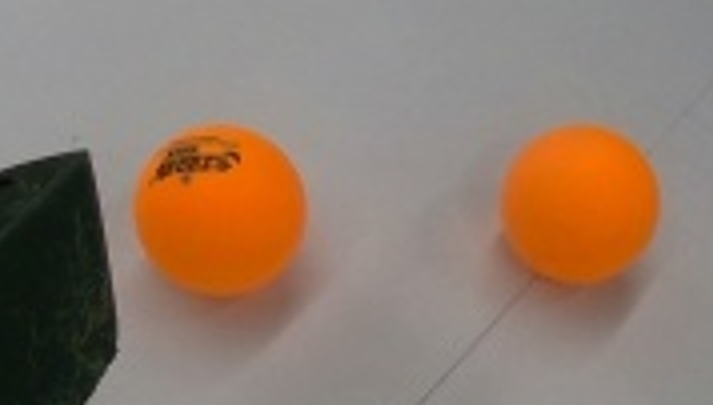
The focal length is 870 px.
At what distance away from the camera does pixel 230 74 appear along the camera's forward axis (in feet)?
0.872

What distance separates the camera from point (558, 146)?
20.9 cm

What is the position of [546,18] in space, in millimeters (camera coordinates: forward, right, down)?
(297, 65, -62)

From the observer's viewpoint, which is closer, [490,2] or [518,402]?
[518,402]

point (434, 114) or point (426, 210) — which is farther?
point (434, 114)

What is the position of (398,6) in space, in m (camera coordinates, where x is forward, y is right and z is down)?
(0.292, 0.014, -0.064)

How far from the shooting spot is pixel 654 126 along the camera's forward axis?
270 mm

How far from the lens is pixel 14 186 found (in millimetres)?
88

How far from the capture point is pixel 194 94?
0.849 feet

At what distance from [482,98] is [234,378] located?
0.393 ft

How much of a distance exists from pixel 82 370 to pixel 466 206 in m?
0.163

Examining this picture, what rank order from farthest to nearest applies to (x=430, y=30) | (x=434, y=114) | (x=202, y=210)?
(x=430, y=30) > (x=434, y=114) > (x=202, y=210)

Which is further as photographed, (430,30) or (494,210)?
(430,30)

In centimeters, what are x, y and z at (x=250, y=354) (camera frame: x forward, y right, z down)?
(20.8, -2.5, 3.7)

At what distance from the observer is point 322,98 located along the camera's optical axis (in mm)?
263

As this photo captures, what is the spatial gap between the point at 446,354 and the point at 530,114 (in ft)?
0.298

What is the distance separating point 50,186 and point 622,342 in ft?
0.554

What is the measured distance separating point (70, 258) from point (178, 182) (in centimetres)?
10.4

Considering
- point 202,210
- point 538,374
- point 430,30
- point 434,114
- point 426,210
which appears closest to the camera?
point 202,210

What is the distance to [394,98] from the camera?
0.872 ft

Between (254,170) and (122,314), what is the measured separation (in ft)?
0.168

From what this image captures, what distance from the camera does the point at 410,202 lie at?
241 mm

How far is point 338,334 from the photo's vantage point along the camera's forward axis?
213mm
